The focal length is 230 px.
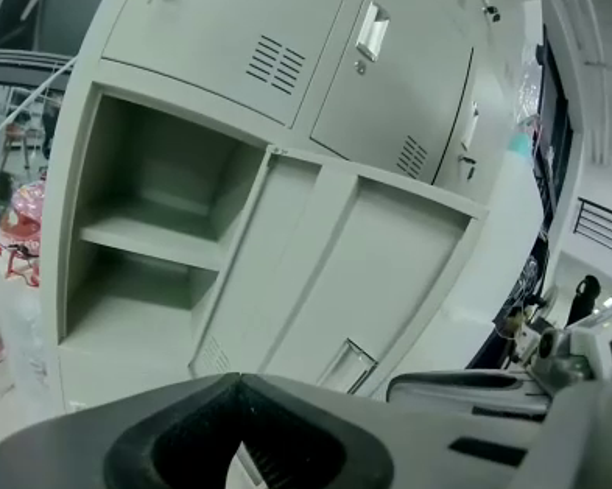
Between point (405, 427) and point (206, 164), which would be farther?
point (206, 164)

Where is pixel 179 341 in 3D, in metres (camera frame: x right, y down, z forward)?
(-0.261, 0.210, 0.424)

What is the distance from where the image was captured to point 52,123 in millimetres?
673

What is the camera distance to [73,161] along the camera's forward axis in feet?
0.628

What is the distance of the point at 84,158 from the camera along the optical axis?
21.2 cm

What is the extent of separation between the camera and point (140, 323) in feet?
1.337

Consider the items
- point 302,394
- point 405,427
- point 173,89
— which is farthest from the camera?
point 173,89

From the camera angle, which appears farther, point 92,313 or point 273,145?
point 92,313

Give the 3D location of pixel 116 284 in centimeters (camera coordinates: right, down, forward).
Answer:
(-48.2, 10.0, 46.9)

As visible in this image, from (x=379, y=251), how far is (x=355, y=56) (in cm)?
30.8

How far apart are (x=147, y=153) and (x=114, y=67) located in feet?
1.386

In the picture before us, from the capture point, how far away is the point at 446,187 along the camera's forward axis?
1.649ft

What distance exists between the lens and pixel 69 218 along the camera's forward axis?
0.705ft

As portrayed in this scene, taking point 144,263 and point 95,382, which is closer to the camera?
point 95,382

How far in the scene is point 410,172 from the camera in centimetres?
44.3

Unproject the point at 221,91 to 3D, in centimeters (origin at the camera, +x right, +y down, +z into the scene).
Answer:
(-9.4, -19.3, 25.0)

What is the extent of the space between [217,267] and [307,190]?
21.7 centimetres

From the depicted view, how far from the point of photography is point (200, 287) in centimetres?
51.5

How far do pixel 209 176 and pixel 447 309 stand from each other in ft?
2.645

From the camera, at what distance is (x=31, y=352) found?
1.024 feet

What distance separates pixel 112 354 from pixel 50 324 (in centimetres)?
12.4

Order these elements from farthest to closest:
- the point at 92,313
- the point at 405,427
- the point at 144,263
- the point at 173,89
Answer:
the point at 144,263 → the point at 92,313 → the point at 173,89 → the point at 405,427

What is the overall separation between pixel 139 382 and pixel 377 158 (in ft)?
1.964
